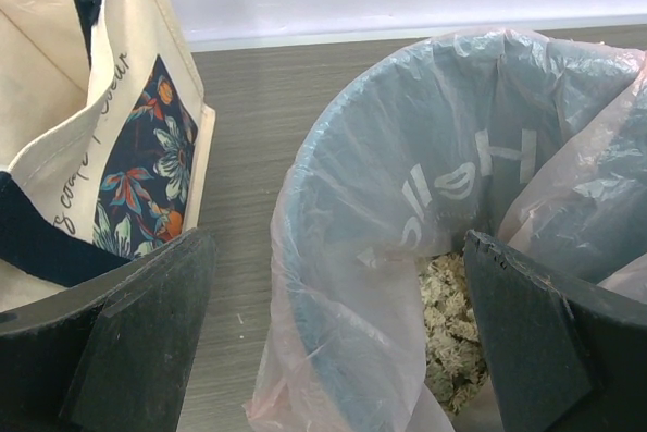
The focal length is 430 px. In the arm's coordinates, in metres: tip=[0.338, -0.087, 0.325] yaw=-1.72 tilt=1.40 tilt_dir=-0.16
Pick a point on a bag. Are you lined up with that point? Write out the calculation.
Bag: pixel (533, 137)
Spot straight below the gripper: (333, 289)
Error right in the image ~ 0.135 m
Error up in the image ~ 0.114 m
Image right, in the arm's axes = (cos(yaw), sin(yaw)) = (cos(-1.72), sin(-1.72)) = (-0.149, -0.989)
Image up, in the arm's axes = (-sin(yaw), cos(yaw)) = (0.989, -0.149)
Move = error right * image right + error up * image up = 0.135 * (-0.149, -0.989) + 0.114 * (0.989, -0.149) = (0.093, -0.151) m
Goal = tip + move = (0.338, -0.087) + (0.093, -0.151) = (0.431, -0.238) m
Distance to move = sqrt(0.093**2 + (-0.151)**2) = 0.177 m
Lined up (within 0.02 m)? 0.177 >= 0.02, so no
